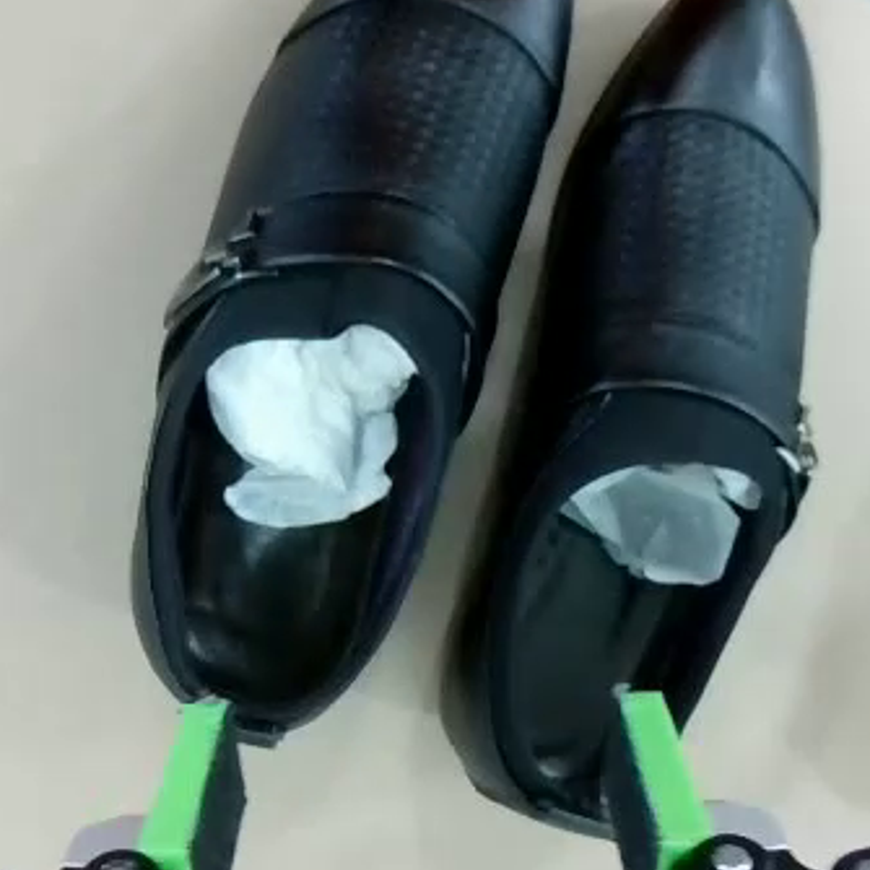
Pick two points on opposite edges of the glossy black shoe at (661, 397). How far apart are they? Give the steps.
Physical size ≈ 7.7 cm
Opposite edges: (530, 367), (803, 431)
Size in pixels = √((803 − 530)² + (431 − 367)²) = 280 px
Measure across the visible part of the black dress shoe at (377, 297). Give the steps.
Physical size ≈ 7.5 cm
Opposite edges: (208, 238), (490, 337)
Size in pixels = √((490 − 208)² + (337 − 238)²) = 299 px
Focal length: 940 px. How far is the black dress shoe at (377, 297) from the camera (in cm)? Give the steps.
Distance from the camera = focal length × physical size / size in pixels = 940 × 7.5 / 299 = 23.6 cm
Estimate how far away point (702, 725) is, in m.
0.331
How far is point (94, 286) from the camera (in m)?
0.290
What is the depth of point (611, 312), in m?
0.239
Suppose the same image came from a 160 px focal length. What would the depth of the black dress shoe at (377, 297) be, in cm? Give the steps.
Distance from the camera = focal length × physical size / size in pixels = 160 × 7.5 / 299 = 4.0 cm
